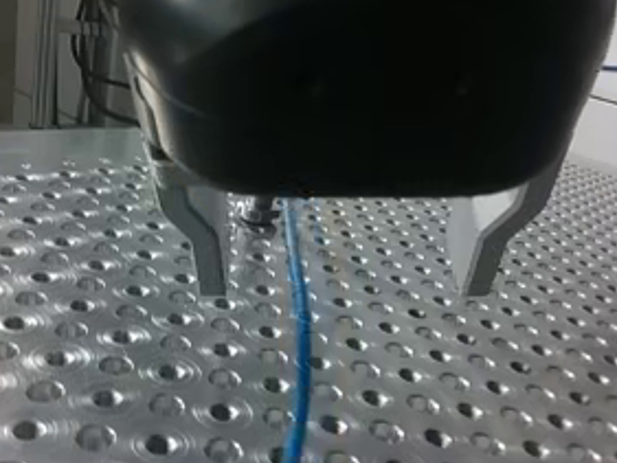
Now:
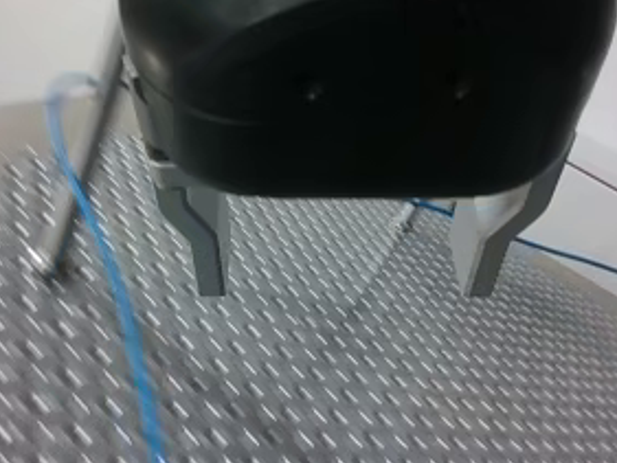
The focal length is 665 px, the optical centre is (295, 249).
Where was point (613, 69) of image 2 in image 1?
out of view
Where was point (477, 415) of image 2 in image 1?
out of view
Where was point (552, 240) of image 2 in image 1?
out of view
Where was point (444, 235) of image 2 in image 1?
out of view
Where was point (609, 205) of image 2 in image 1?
out of view
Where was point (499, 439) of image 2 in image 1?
out of view
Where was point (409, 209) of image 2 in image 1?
out of view
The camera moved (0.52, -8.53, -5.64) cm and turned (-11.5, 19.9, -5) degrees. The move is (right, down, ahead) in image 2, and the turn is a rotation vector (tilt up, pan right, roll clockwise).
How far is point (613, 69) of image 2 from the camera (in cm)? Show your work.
Same point in image 1: out of view, so can't triangulate
Depth by eye ≈ 125.2 cm
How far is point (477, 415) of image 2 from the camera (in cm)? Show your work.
Same point in image 1: out of view, so can't triangulate
Depth by eye ≈ 38.4 cm
